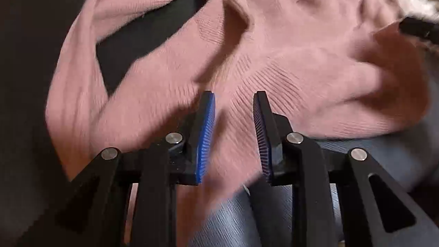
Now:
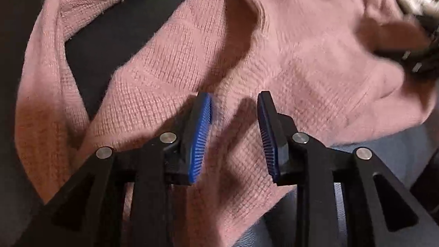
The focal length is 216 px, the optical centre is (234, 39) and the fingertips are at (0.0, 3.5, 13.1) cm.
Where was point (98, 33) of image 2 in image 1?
[122, 39]
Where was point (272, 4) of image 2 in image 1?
[262, 19]
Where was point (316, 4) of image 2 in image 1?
[305, 19]
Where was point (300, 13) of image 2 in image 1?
[288, 26]
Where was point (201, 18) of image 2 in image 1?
[205, 30]
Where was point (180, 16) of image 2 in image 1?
[188, 29]
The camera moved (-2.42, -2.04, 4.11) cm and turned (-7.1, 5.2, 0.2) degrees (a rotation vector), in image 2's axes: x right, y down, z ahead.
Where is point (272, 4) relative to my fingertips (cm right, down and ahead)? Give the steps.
In image 1: (262, 19)
Lens distortion: small
With the camera's turn undone = (262, 19) rotated by (7.1, -5.2, -0.2) degrees = (242, -8)
Shift in x = 242 - 272 = -30 px
Pixels from centre = 242 - 234 = 8 px
Depth = (focal length × move right - pixels from centre × move ahead) / shift = (216 × (-2.42) - 8 × 4.11) / (-30) = (-522.72 - 32.88) / (-30) = -555.6 / (-30) = 18.5 cm
Right of the camera = (x - centre x) × depth / focal length = (272 - 234) × 18.5 / 216 = 3.3 cm
Down from the camera = (y - centre y) × depth / focal length = (4 - 39) × 18.5 / 216 = -3.0 cm
From the fingertips = (right, down, depth) - fingertips = (3.3, -3.0, 18.5) - (0.0, 3.5, 13.1) = (3.3, -6.5, 5.4) cm
Between the fingers? no
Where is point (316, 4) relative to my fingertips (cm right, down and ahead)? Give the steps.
In image 1: (305, 19)
Lens distortion: too large to triangulate
Depth ≈ 21.1 cm
Right of the camera ≈ 8.6 cm
Down from the camera ≈ -3.6 cm
From the fingertips = (right, down, depth) - fingertips = (8.6, -3.6, 21.1) - (0.0, 3.5, 13.1) = (8.6, -7.1, 8.0) cm
Between the fingers? no
